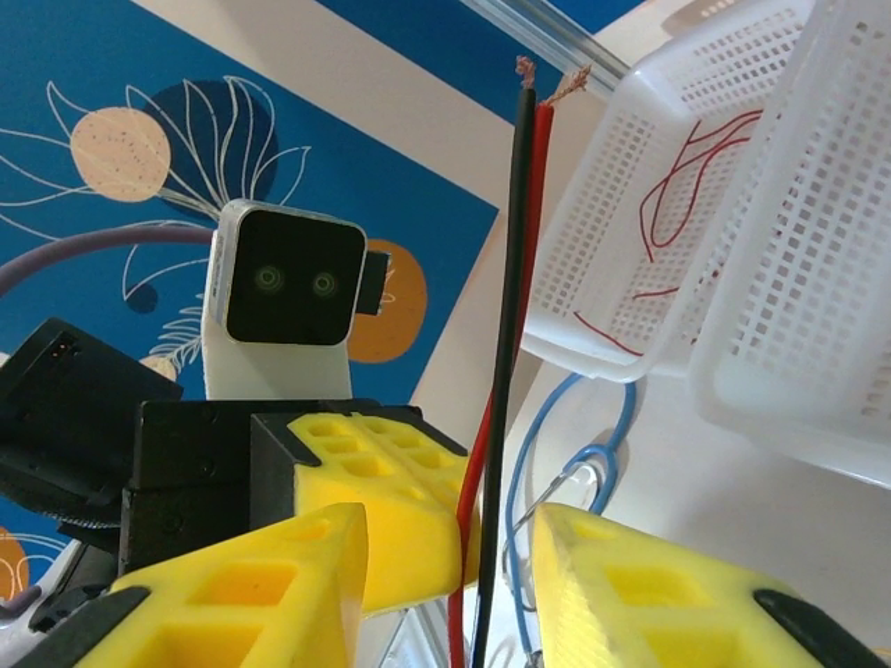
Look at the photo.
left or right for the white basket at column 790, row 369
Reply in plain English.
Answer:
Compared with the jaws, the white basket at column 790, row 369 is off to the right.
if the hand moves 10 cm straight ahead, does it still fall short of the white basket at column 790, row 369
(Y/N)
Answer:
Y
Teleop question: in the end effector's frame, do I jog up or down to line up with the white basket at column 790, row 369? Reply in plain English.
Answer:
For pointing at the white basket at column 790, row 369, the required vertical shift in the tool frame is down.
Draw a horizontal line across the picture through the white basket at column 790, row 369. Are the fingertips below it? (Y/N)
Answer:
Y.
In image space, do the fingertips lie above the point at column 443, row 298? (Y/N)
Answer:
N.
